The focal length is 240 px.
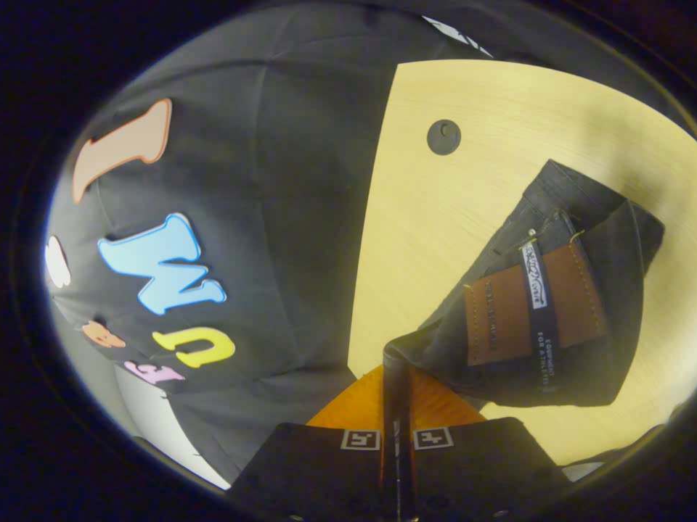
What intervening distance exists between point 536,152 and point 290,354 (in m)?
1.210

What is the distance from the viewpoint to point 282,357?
1.057 m

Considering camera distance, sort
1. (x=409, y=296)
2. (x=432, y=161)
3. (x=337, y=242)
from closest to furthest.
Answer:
(x=432, y=161), (x=409, y=296), (x=337, y=242)

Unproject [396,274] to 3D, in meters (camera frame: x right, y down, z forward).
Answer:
(0.100, 0.031, 0.495)

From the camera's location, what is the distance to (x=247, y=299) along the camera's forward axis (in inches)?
27.44

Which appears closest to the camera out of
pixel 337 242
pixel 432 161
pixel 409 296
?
pixel 432 161

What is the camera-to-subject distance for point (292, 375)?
1239 millimetres

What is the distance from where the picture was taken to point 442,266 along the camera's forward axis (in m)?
0.373

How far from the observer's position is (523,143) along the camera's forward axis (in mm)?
190

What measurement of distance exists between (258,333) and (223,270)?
1.281 feet

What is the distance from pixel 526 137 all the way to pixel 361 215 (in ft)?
1.720

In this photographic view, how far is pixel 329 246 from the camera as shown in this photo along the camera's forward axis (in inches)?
28.06

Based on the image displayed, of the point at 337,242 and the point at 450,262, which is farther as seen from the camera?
the point at 337,242

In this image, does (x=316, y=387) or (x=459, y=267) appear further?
(x=316, y=387)

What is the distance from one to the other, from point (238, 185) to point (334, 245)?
35.3 centimetres

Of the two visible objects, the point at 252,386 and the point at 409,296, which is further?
the point at 252,386

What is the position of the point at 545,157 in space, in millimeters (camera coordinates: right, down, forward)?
(205, -140, 172)

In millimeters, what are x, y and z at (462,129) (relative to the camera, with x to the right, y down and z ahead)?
(144, -213, 257)

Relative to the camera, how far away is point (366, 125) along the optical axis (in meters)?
0.486

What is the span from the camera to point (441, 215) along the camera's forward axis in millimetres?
344

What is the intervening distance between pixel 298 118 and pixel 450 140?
316mm

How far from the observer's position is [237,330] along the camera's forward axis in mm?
775

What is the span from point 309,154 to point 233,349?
0.851m
